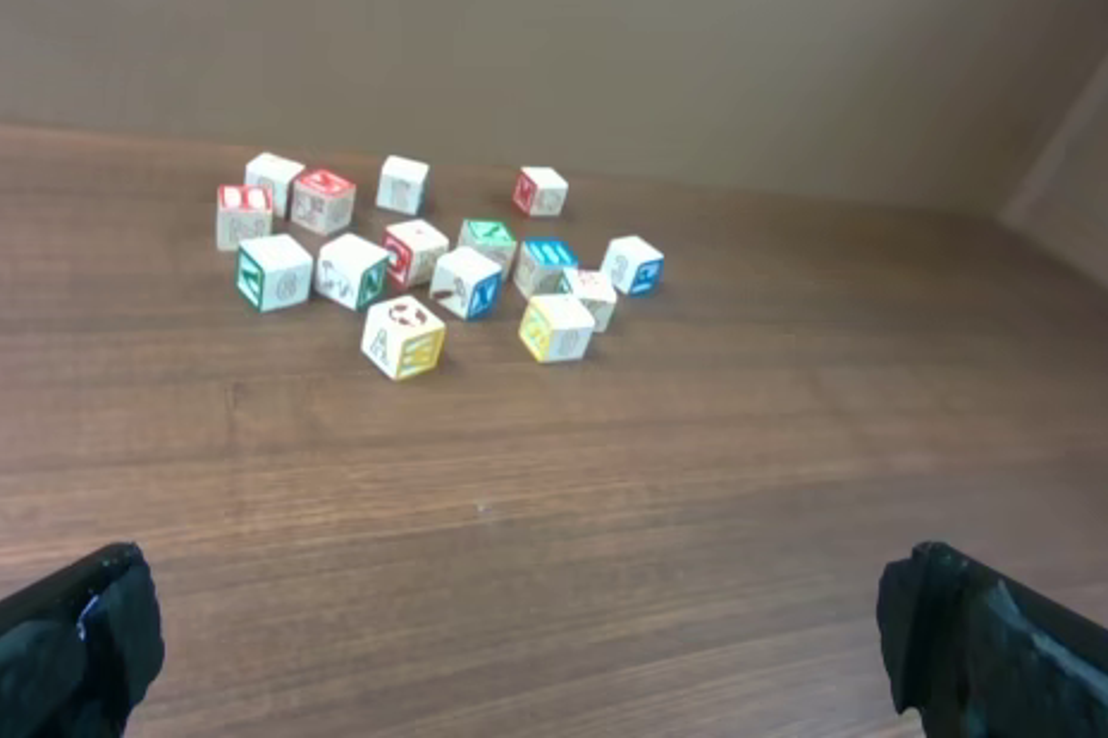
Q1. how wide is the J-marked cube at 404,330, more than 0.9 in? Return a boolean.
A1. True

